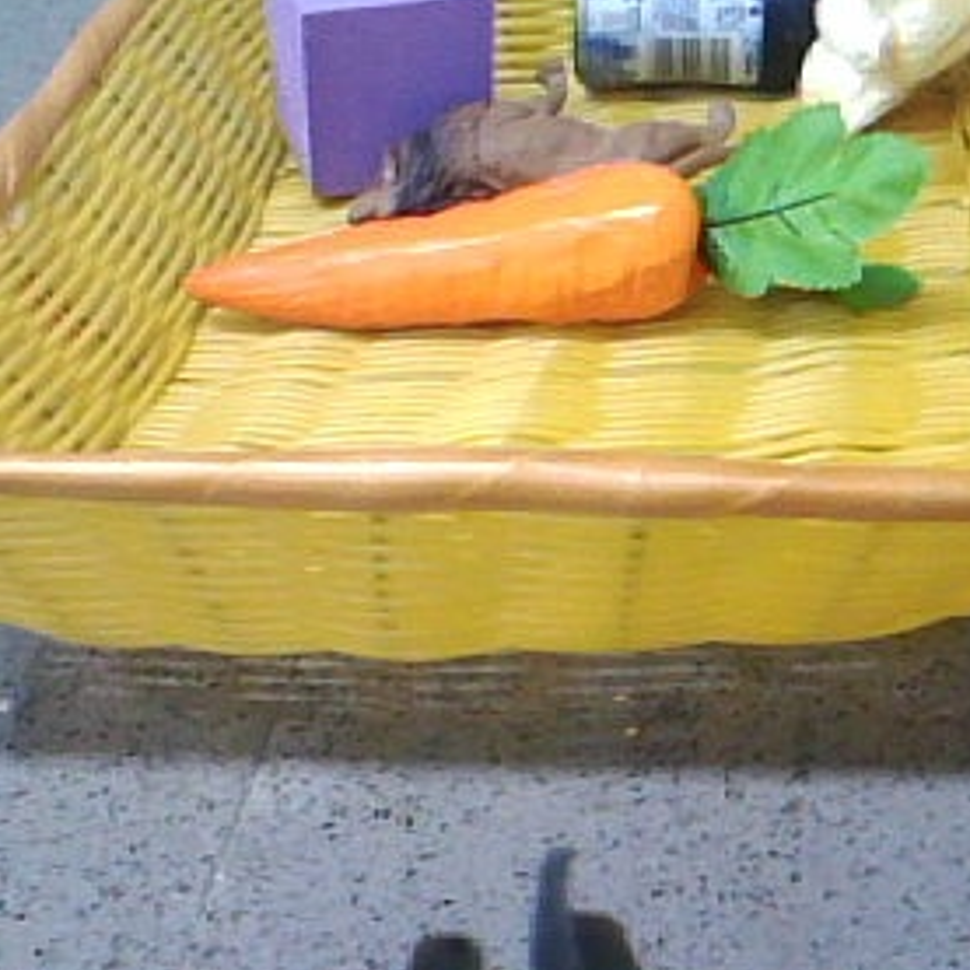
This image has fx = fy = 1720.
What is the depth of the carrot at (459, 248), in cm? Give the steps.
Actual size ≈ 13.2 cm
Opposite edges: (221, 261), (696, 237)
Size in the image = √((696 − 221)² + (261 − 237)²) = 476 px
Distance from the camera = focal length × actual size / size in the image = 1720 × 13.2 / 476 = 47.7 cm
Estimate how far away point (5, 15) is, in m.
0.737
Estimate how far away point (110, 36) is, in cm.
51.3
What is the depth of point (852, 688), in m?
0.353
